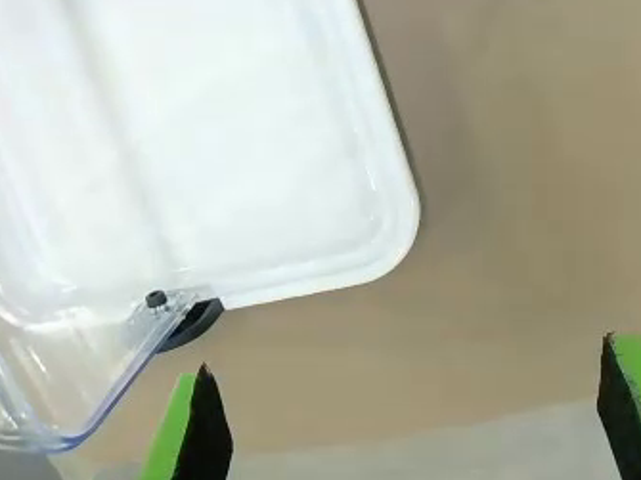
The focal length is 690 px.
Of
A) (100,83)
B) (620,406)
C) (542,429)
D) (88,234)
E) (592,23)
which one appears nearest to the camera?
(620,406)

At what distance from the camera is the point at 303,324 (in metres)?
0.44

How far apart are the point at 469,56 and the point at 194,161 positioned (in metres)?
0.17

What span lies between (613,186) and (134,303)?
0.30 meters

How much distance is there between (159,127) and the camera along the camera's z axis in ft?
1.27

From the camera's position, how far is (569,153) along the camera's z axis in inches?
14.06

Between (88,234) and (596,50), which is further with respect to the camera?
(88,234)

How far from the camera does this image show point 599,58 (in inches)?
13.05

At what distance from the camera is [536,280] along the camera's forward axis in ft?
1.29

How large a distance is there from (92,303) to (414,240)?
0.719 feet

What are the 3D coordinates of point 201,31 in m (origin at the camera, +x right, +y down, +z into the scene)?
(-0.065, -0.111, 0.358)

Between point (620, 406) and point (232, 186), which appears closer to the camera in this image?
point (620, 406)

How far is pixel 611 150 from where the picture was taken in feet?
1.16

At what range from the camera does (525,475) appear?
130.5cm

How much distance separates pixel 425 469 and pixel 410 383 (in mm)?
988

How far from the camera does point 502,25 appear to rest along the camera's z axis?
1.096 ft

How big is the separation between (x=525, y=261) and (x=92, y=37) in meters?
0.28

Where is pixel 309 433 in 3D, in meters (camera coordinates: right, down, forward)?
(-0.009, 0.136, 0.476)

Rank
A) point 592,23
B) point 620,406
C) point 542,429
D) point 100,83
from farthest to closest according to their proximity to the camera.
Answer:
point 542,429 > point 100,83 > point 592,23 > point 620,406

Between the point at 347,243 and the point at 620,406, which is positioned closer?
the point at 620,406

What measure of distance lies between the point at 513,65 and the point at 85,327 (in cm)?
31.5

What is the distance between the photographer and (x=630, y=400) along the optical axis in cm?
11.5

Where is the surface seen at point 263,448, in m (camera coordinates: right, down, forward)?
(-0.042, 0.152, 0.490)
